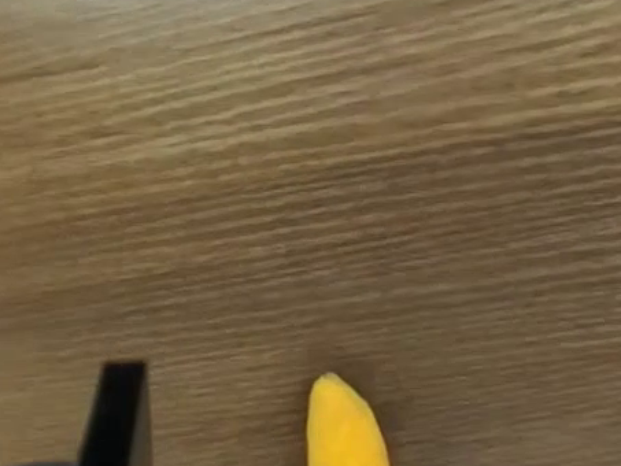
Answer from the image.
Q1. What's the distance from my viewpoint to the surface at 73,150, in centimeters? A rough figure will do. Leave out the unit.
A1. 33

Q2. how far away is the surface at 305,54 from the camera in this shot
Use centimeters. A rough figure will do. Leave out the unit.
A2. 32

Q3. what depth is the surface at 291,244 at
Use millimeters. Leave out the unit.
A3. 334

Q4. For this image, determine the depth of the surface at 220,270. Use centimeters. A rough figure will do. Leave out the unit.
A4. 34

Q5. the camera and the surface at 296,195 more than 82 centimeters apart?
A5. no

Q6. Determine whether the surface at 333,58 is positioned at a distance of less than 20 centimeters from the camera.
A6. no

